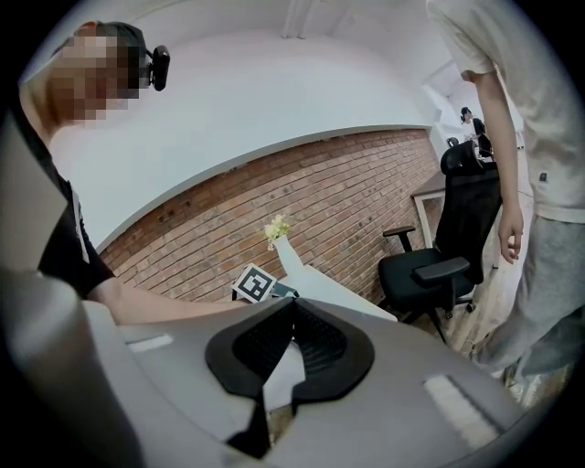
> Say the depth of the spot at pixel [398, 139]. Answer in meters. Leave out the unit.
1.108
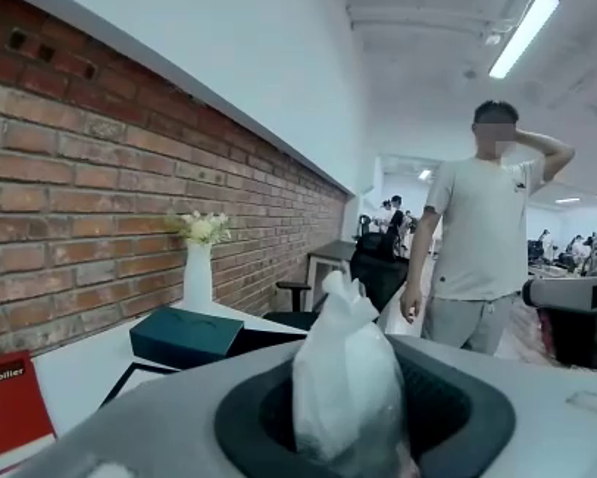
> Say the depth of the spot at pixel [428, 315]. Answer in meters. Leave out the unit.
0.783
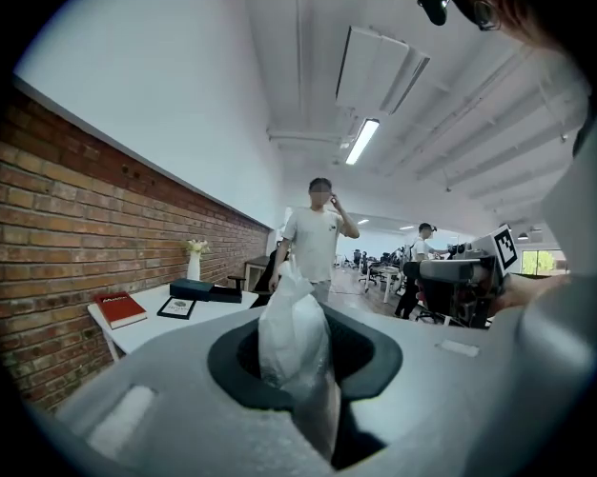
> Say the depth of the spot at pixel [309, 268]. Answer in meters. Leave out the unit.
1.174
